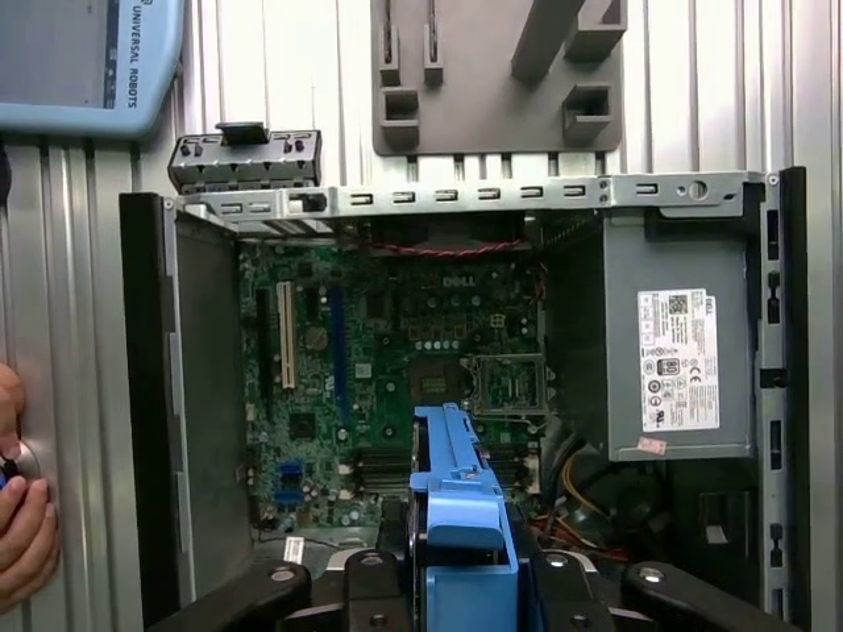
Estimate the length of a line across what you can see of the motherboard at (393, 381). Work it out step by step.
True size ≈ 24.5 cm
Endpoints: (245, 387), (547, 375)
Size in pixels = √((547 − 245)² + (387 − 375)²) = 302 px
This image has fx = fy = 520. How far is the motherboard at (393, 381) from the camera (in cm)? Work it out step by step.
Distance from the camera = focal length × true size ÷ size in pixels = 520 × 24.5 ÷ 302 = 42.2 cm
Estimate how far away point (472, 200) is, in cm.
26.8
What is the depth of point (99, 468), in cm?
45.5
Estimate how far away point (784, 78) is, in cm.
43.6
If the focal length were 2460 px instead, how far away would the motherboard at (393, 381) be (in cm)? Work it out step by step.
Distance from the camera = focal length × true size ÷ size in pixels = 2460 × 24.5 ÷ 302 = 199.6 cm
